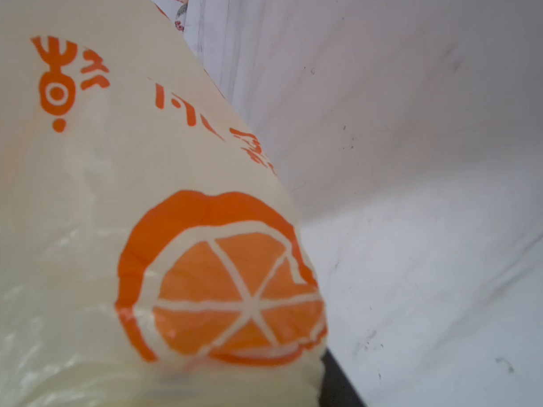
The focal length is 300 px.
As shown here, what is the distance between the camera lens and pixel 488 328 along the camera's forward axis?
6.02 inches

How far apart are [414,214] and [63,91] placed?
0.563ft

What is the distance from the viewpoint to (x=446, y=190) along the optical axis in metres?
0.154

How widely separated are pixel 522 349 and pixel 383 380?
0.109 m

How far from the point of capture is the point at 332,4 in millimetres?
190

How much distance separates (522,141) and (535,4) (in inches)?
1.79

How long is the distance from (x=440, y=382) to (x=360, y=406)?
14.6cm

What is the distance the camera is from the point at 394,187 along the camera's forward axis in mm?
180

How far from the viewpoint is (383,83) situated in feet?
0.562

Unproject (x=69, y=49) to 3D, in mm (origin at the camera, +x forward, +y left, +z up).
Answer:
(88, 64, 46)

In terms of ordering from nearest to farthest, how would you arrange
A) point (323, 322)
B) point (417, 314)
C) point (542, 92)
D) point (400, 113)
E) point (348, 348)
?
point (323, 322) → point (542, 92) → point (400, 113) → point (417, 314) → point (348, 348)

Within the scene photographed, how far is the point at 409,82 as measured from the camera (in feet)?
0.517

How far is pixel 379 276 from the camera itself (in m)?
0.208

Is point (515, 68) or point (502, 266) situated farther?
point (502, 266)

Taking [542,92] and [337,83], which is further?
[337,83]

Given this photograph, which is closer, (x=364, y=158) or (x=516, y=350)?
(x=516, y=350)

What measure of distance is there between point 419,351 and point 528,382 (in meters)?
0.055

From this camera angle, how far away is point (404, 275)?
19.0 centimetres

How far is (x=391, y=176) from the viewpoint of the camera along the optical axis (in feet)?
0.595

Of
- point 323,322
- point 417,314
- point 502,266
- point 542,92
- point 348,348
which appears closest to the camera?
point 323,322

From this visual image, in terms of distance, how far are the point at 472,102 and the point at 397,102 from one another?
0.038m

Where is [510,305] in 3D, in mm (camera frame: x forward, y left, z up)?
(142, -105, -42)

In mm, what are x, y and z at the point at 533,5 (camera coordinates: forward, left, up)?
(111, -93, 66)
